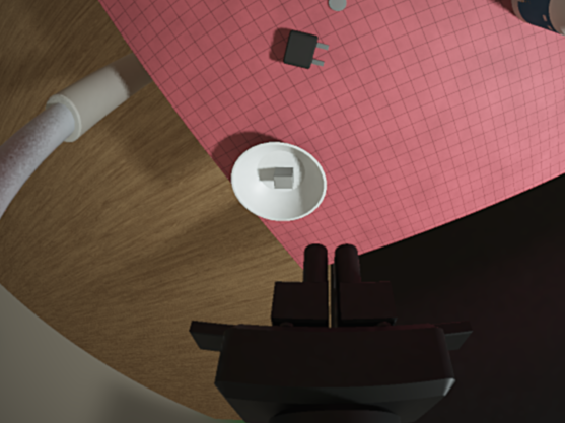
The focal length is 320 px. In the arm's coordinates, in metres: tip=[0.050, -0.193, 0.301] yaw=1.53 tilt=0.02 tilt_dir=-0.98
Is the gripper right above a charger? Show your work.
Charger: pixel (302, 50)
Where the gripper would land: (326, 80)
Gap right in the picture ≈ -0.030 m
Gap up in the picture ≈ 0.045 m
Picture right, in the arm's axes = (cos(yaw), sin(yaw)) = (cos(1.53), sin(1.53)) = (0.041, 0.999)
Picture up, in the arm's axes = (-sin(yaw), cos(yaw)) = (-0.999, 0.041)
Move = gap right × picture right + gap up × picture up = -0.030 × (0.041, 0.999) + 0.045 × (-0.999, 0.041) = (-0.046, -0.028) m
New position = tip + move = (0.050, -0.193) + (-0.046, -0.028) = (0.004, -0.221) m
Distance to move = √((-0.046)² + (-0.028)²) = 0.054 m
Lined up (within 0.02 m)? 0.054 ≥ 0.02, so no
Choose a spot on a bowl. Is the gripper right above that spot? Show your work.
Bowl: pixel (260, 182)
Where the gripper would land: (326, 80)
Gap right in the picture ≈ -0.099 m
Gap up in the picture ≈ -0.159 m
Picture right, in the arm's axes = (cos(yaw), sin(yaw)) = (cos(1.53), sin(1.53)) = (0.041, 0.999)
Picture up, in the arm's axes = (-sin(yaw), cos(yaw)) = (-0.999, 0.041)
Move = gap right × picture right + gap up × picture up = -0.099 × (0.041, 0.999) + (-0.159) × (-0.999, 0.041) = (0.155, -0.105) m
New position = tip + move = (0.050, -0.193) + (0.155, -0.105) = (0.205, -0.298) m
Distance to move = √(0.155² + (-0.105)²) = 0.187 m
Lined up (within 0.02 m)? 0.187 ≥ 0.02, so no
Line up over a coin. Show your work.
Coin: pixel (337, 2)
Where the gripper would land: (326, 80)
Gap right in the picture ≈ 0.011 m
Gap up in the picture ≈ 0.104 m
Picture right, in the arm's axes = (cos(yaw), sin(yaw)) = (cos(1.53), sin(1.53)) = (0.041, 0.999)
Picture up, in the arm's axes = (-sin(yaw), cos(yaw)) = (-0.999, 0.041)
Move = gap right × picture right + gap up × picture up = 0.011 × (0.041, 0.999) + 0.104 × (-0.999, 0.041) = (-0.103, 0.015) m
New position = tip + move = (0.050, -0.193) + (-0.103, 0.015) = (-0.053, -0.178) m
Distance to move = √((-0.103)² + 0.015²) = 0.104 m
Lined up before the move (within 0.02 m)? 0.104 ≥ 0.02, so no
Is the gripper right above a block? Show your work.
Block: pixel (283, 178)
Where the gripper would land: (326, 80)
Gap right in the picture ≈ -0.059 m
Gap up in the picture ≈ -0.134 m
Picture right, in the arm's axes = (cos(yaw), sin(yaw)) = (cos(1.53), sin(1.53)) = (0.041, 0.999)
Picture up, in the arm's axes = (-sin(yaw), cos(yaw)) = (-0.999, 0.041)
Move = gap right × picture right + gap up × picture up = -0.059 × (0.041, 0.999) + (-0.134) × (-0.999, 0.041) = (0.131, -0.064) m
New position = tip + move = (0.050, -0.193) + (0.131, -0.064) = (0.181, -0.257) m
Distance to move = √(0.131² + (-0.064)²) = 0.146 m
Lined up (within 0.02 m)? 0.146 ≥ 0.02, so no
